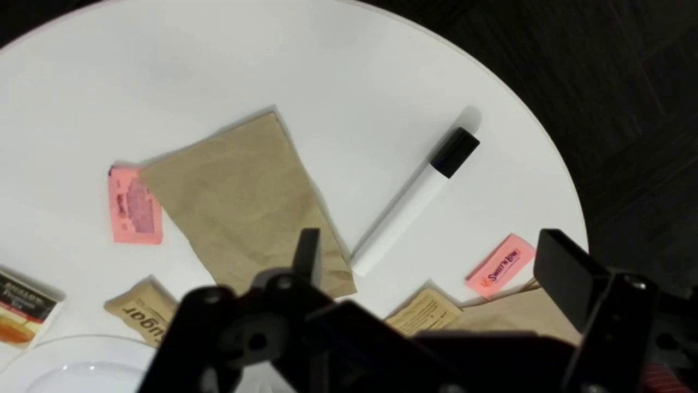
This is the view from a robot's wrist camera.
Which lies at the greater depth: the spot at pixel column 233, row 350 or the spot at pixel column 122, row 209?
(A) the spot at pixel column 233, row 350
(B) the spot at pixel column 122, row 209
Answer: (B)
How far is it from the spot at pixel column 304, row 224 over to the spot at pixel column 233, row 350?
(A) 0.205m
(B) 0.404m
Answer: (A)
The spot at pixel column 218, row 301 vs the spot at pixel column 304, row 224, which is nearer the lens?
(A) the spot at pixel column 218, row 301
(B) the spot at pixel column 304, row 224
Answer: (A)
Depth reading at the spot at pixel column 423, row 40?
(A) 0.270m
(B) 0.181m
Answer: (A)
Looking at this photo, is the spot at pixel column 48, row 257 or the spot at pixel column 222, row 54 farther from where the picture was taken?
(A) the spot at pixel column 222, row 54
(B) the spot at pixel column 48, row 257
Answer: (B)
